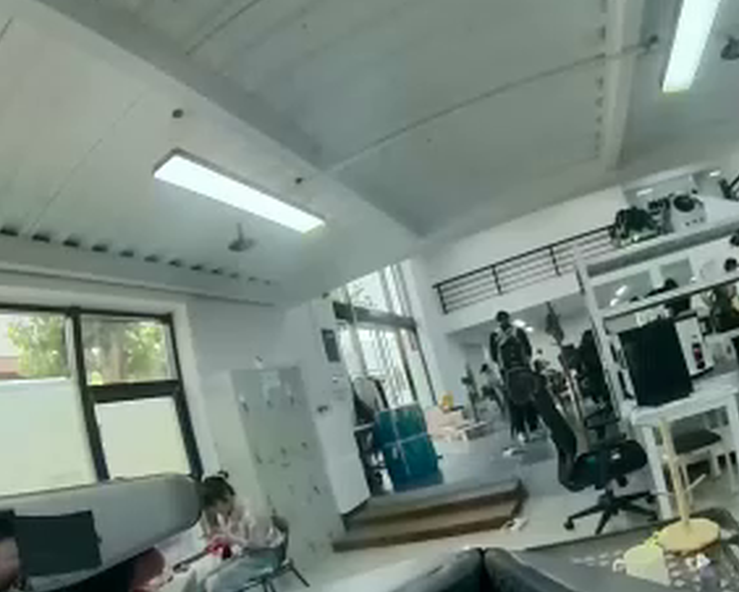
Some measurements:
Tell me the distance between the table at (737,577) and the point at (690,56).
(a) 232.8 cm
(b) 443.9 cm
a
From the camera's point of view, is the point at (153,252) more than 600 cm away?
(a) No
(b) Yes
a
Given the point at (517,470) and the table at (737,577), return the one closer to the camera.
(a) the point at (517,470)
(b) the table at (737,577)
b
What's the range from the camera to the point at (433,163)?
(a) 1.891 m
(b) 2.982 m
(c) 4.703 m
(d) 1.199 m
b
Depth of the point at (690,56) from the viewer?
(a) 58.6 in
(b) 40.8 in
a
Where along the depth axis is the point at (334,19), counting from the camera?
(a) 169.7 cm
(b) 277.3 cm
a
